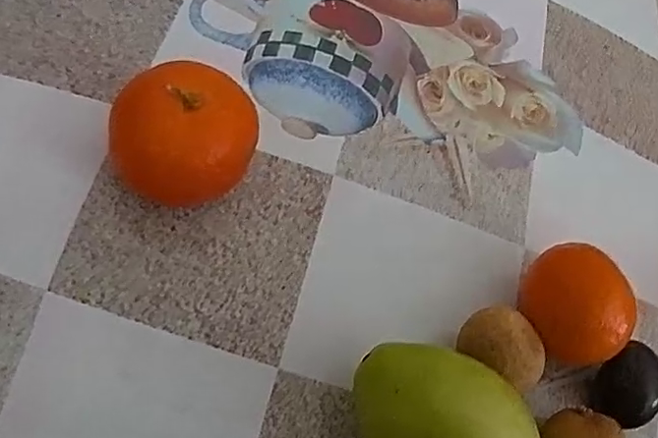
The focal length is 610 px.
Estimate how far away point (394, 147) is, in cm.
18.5
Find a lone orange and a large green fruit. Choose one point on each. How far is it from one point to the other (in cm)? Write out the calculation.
Lone orange: pixel (183, 133), depth ≈ 13.8 cm
Large green fruit: pixel (444, 433), depth ≈ 12.8 cm
Gap in the image plane ≈ 9.2 cm
Depth gap = 13.8 − 12.8 = 1.0 cm
Straight-line distance = √(gap in the image plane² + depth gap²) = √(9.2² + 1.0²) = 9.3 cm
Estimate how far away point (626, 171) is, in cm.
20.4
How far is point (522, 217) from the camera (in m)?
0.19
